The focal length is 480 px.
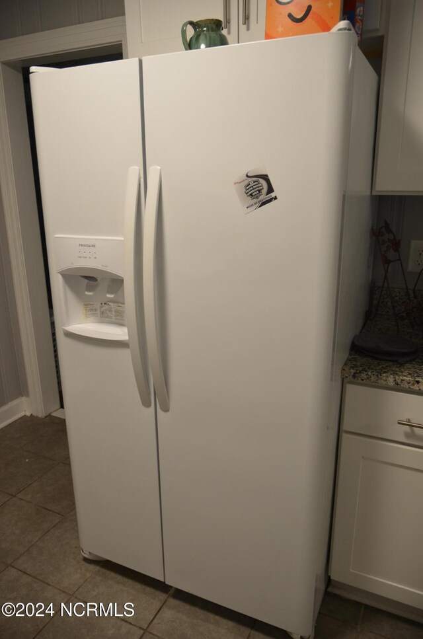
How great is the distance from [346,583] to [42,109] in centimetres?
186

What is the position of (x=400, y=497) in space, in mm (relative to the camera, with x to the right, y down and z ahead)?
(602, 569, 1520)

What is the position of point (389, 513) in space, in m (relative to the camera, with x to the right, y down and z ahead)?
(0.58, 0.63, 1.55)

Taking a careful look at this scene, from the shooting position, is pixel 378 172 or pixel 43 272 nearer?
pixel 378 172

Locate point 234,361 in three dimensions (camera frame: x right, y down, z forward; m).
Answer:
(0.07, 0.12, 1.35)

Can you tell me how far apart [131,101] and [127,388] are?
0.86m

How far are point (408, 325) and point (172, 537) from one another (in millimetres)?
1186

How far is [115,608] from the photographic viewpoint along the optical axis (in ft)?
5.70

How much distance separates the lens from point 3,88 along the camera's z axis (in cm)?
248

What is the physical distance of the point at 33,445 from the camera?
277 cm

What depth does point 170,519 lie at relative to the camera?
5.36 ft

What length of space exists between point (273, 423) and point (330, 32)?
0.98 m

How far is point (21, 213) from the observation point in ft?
8.74

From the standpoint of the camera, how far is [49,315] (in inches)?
116

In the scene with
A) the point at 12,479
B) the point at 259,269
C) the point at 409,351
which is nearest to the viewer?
the point at 259,269

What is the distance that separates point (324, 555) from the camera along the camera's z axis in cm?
169

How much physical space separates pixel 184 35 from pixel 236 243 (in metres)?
0.66

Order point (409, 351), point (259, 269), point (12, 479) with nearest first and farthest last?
point (259, 269) < point (409, 351) < point (12, 479)

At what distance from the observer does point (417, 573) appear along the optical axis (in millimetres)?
1564

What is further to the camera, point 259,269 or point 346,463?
point 346,463

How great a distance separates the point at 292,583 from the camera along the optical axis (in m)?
1.48

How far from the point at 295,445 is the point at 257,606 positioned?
0.64 metres

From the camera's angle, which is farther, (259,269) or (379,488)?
(379,488)
